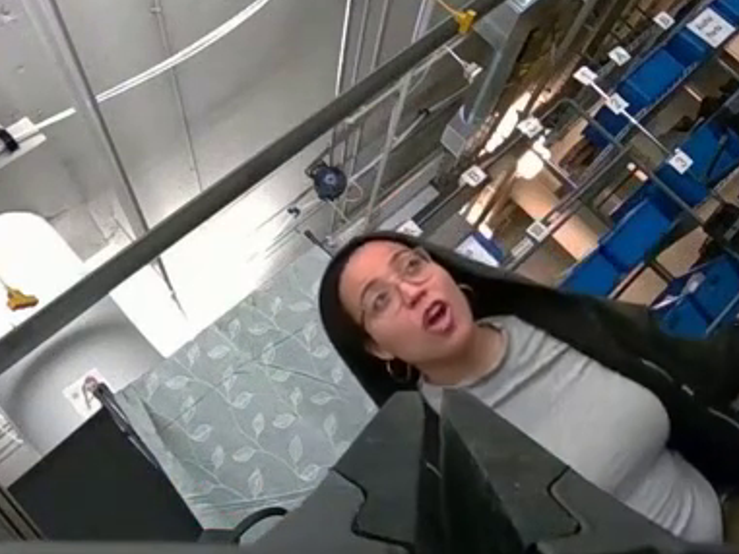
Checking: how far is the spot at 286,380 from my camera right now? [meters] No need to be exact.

1.45 meters

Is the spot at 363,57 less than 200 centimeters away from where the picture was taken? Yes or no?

No

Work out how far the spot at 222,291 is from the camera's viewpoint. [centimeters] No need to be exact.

413 centimeters

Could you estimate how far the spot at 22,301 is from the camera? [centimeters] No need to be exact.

207 centimeters

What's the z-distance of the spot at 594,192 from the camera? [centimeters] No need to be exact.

380 centimeters

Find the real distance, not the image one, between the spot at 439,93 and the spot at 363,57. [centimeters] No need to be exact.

101 centimeters

